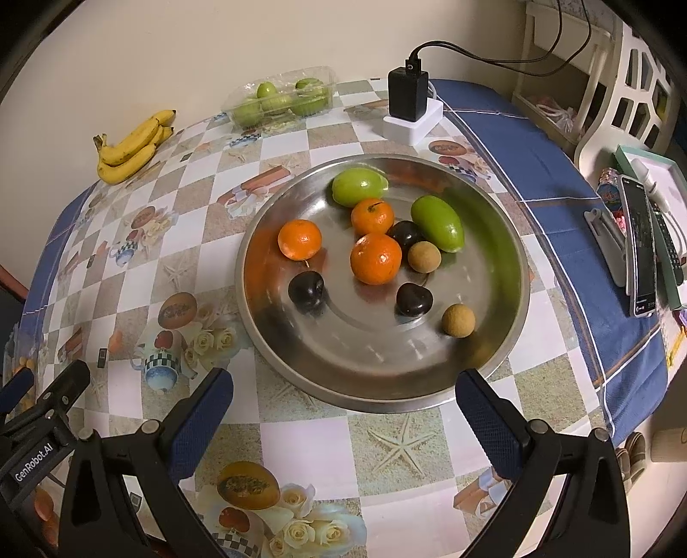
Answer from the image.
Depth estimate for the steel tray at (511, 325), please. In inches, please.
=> I'd say 6.0 in.
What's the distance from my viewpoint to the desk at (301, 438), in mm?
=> Close to 166 mm.
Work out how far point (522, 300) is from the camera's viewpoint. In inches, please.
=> 6.2 in from the camera.
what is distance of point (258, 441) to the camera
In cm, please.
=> I'd estimate 16.6 cm.
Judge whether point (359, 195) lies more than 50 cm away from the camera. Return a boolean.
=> false
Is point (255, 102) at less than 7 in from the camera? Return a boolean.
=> false
